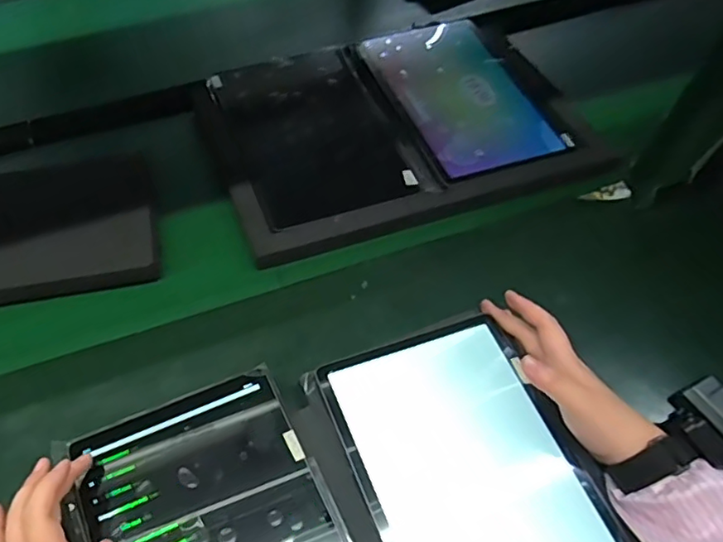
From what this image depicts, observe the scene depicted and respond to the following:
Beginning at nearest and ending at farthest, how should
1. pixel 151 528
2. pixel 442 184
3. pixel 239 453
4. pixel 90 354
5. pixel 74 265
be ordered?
pixel 151 528, pixel 239 453, pixel 90 354, pixel 74 265, pixel 442 184

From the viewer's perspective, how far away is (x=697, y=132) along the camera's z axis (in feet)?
1.883

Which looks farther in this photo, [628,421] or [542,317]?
[542,317]

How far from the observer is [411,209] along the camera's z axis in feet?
2.041

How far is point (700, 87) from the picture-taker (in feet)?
1.820

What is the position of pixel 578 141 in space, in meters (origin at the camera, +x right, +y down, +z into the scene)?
(0.237, -0.143, 0.703)

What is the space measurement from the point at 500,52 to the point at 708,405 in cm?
51.1

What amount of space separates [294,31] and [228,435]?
0.866m

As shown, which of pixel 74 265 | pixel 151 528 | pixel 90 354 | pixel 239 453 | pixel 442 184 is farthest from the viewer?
pixel 442 184

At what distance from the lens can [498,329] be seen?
1.717 ft

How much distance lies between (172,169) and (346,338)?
300mm

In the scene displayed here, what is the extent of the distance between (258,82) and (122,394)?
0.427 metres

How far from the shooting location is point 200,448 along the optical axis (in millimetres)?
419

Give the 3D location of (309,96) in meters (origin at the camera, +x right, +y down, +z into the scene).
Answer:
(-0.070, -0.210, 0.706)

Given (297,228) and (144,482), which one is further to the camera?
(297,228)

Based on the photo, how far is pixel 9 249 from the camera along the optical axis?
1.709ft

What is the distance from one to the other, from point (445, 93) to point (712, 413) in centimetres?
44.6

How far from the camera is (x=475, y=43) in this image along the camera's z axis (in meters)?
0.787

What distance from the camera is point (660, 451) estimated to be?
17.19 inches

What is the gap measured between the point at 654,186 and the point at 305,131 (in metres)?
0.370

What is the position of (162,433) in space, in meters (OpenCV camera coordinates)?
(-0.160, 0.130, 0.428)

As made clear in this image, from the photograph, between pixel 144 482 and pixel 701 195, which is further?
pixel 701 195

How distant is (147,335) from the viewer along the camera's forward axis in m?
0.514
